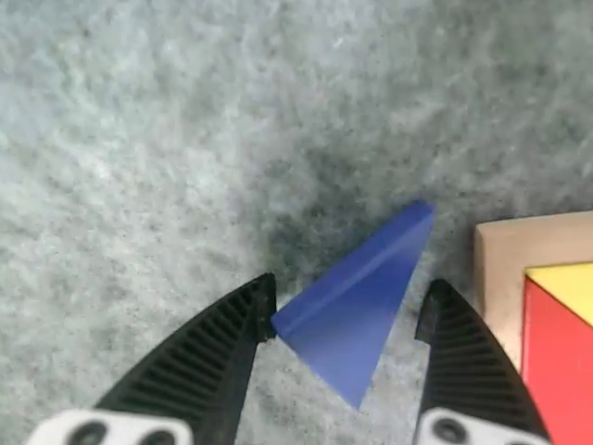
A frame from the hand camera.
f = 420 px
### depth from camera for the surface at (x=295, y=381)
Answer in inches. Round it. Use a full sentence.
The surface at (x=295, y=381) lies at roughly 6 inches from the camera.

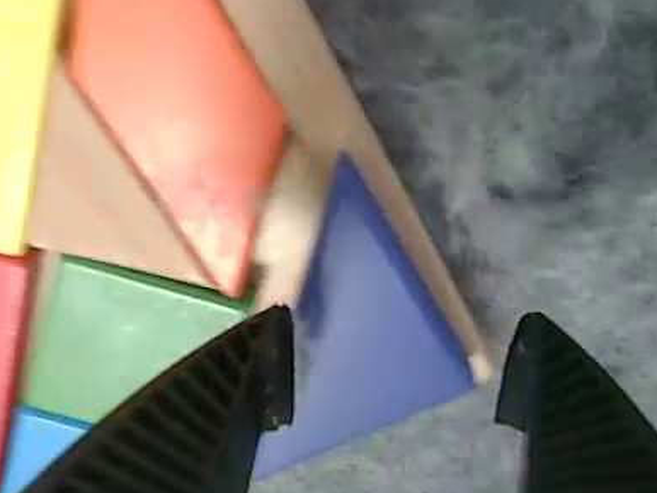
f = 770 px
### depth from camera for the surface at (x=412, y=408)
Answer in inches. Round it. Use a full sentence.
The surface at (x=412, y=408) lies at roughly 6 inches from the camera.

